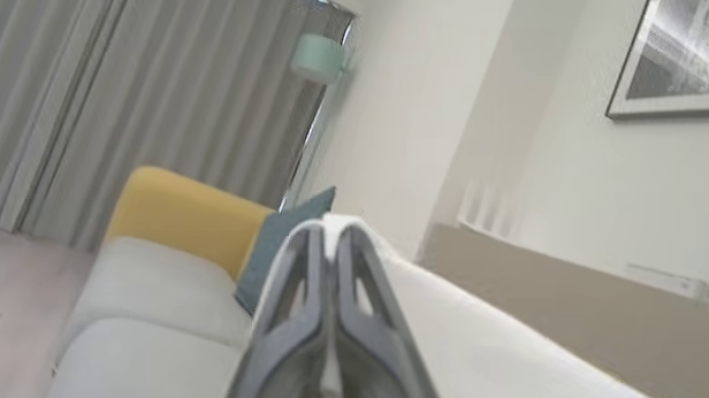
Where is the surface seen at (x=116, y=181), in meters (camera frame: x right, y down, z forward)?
(-1.454, -0.110, 3.372)

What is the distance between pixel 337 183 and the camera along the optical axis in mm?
2911

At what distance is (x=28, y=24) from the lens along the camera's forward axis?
3135mm

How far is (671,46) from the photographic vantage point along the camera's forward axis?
1586mm

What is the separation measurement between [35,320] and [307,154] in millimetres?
1992

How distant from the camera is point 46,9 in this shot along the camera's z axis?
3.16m

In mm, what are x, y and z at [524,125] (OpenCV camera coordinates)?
(597, -259, 2017)

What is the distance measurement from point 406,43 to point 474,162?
105.8 cm

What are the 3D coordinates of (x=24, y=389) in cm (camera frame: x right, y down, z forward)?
(-94.3, 54.7, 155.0)

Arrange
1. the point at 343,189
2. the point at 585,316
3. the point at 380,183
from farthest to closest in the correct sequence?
1. the point at 343,189
2. the point at 380,183
3. the point at 585,316

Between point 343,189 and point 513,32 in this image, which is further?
point 343,189

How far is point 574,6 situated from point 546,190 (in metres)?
0.71

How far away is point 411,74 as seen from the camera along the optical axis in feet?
8.45

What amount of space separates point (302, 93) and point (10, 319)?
90.58 inches

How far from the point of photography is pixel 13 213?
10.201ft

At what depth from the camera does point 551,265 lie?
53.44 inches

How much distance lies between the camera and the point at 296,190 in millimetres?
3598

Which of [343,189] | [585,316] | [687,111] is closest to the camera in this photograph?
[585,316]

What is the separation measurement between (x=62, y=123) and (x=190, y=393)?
8.860 ft

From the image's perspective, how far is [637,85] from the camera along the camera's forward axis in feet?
5.41

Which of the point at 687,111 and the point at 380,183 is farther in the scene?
the point at 380,183

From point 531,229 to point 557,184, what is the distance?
16.9 centimetres

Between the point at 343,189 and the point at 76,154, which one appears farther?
the point at 76,154
